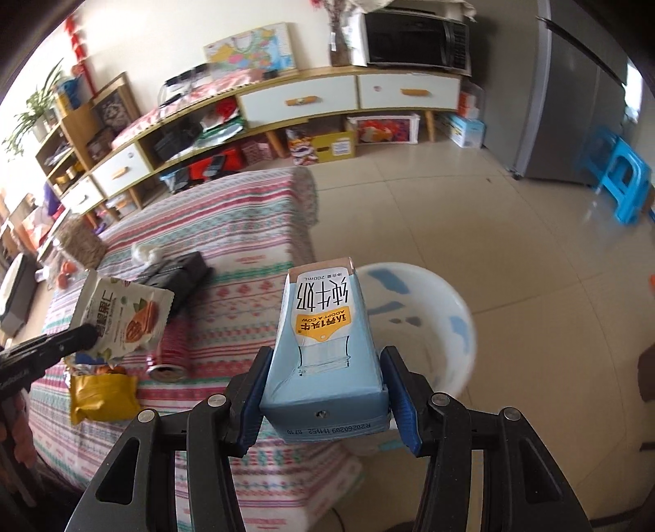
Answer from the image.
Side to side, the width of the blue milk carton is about 4.2cm.
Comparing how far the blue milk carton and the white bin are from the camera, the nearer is the blue milk carton.
